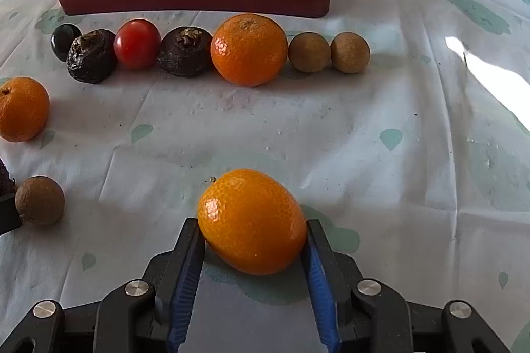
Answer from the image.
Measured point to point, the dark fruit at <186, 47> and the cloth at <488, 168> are 181 mm apart.
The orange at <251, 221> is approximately 38 mm in width.
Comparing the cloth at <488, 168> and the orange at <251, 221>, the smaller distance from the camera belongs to the orange.
